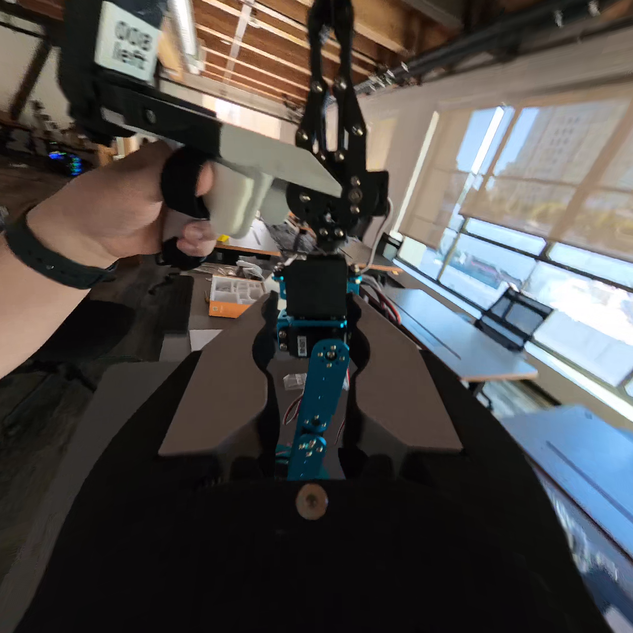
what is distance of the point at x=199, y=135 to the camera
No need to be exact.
5 in

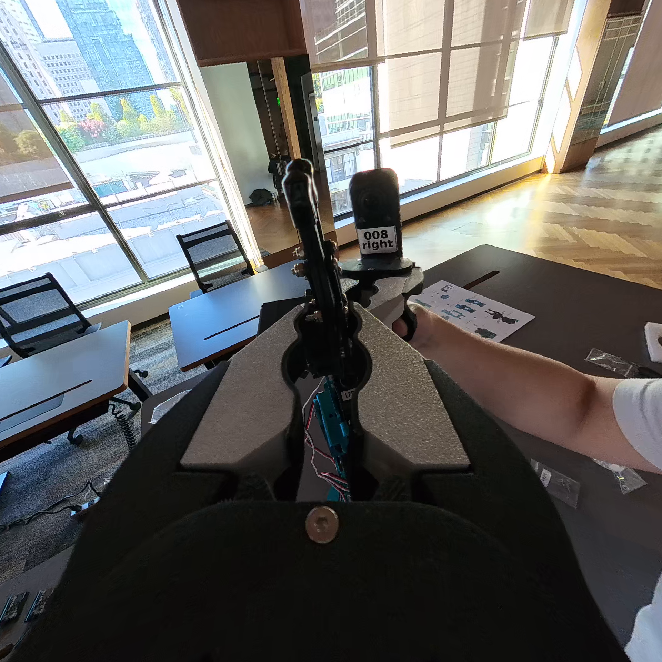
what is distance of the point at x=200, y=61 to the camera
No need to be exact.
83 in

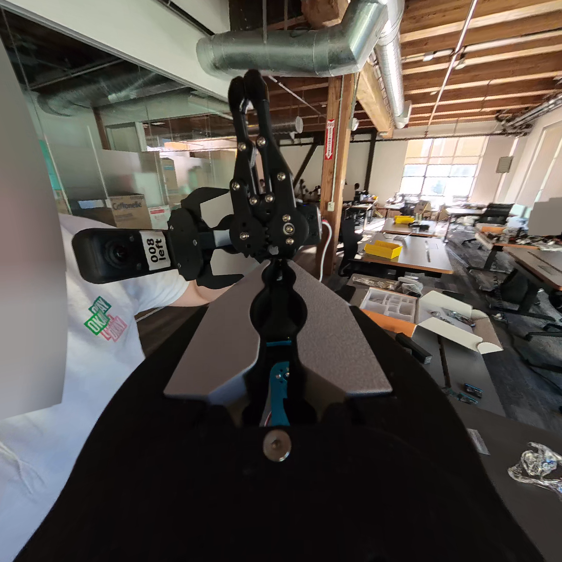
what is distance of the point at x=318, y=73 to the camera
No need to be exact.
91 in

